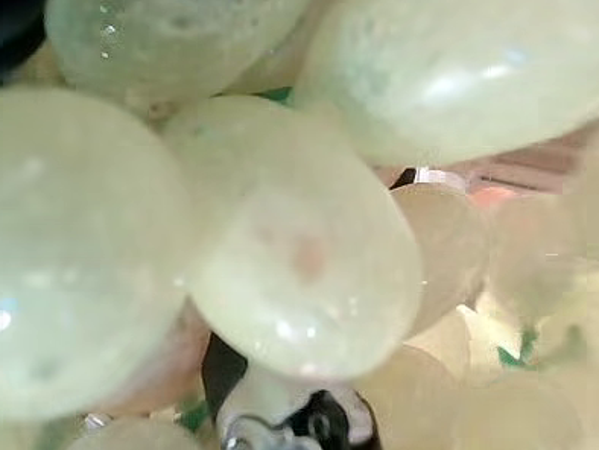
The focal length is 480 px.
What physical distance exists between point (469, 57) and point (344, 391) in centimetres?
4.1

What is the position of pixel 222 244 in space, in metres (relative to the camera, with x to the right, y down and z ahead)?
(-0.008, 0.002, 0.053)

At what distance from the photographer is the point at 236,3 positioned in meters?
0.055

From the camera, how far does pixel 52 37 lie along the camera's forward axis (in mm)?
52

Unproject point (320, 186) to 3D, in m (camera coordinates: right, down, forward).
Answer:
(0.002, -0.004, 0.055)

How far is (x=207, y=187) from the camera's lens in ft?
0.177

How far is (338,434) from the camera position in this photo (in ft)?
0.190

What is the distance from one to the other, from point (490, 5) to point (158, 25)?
0.122 feet

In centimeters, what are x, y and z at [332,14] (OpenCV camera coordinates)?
(0.4, -2.8, 6.3)

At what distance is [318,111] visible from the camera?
0.065 metres

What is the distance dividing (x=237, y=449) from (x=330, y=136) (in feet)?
0.126

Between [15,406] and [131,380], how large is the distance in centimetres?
1.4

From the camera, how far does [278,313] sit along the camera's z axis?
0.053 metres

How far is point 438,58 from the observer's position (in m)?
0.056

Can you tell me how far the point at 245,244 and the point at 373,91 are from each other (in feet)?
0.083

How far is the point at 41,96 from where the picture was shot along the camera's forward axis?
0.050 m

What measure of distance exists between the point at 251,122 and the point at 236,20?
0.012 metres

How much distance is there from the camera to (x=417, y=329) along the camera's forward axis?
77mm
